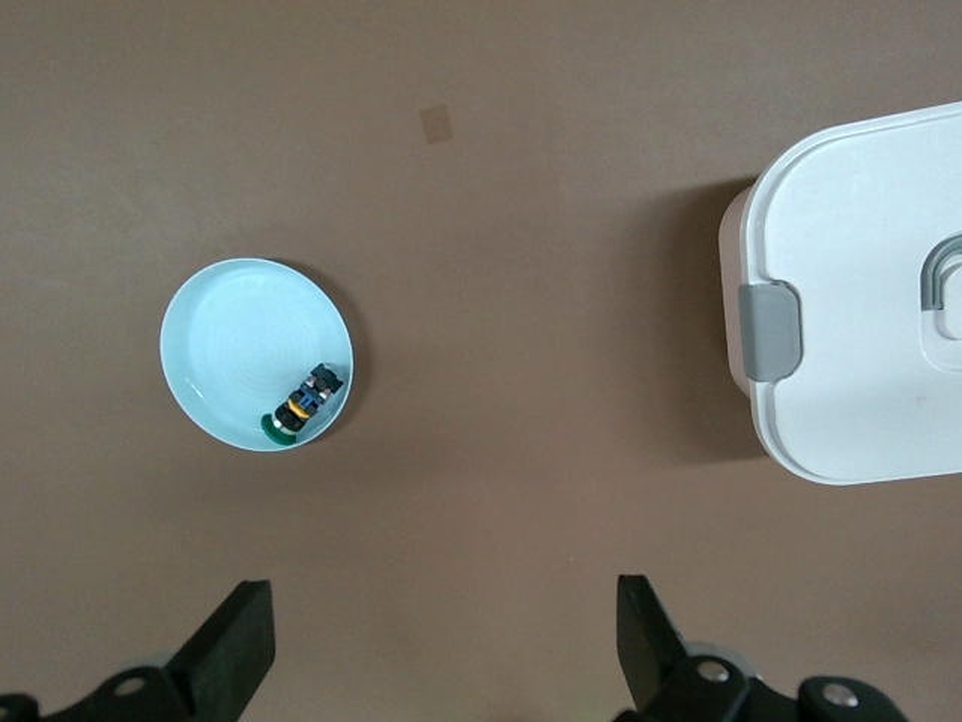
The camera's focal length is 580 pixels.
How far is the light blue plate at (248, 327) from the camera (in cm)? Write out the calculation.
Physical size ≈ 18.8 cm
Edge pixels: (185, 283), (327, 426)
Size in pixels = √((327 - 185)² + (426 - 283)²) = 202 px
Depth = focal length × physical size / size in pixels = 580 × 18.8 / 202 = 54.0 cm
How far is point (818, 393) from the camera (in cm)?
38.4
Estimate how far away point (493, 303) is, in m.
0.54
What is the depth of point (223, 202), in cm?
53.5
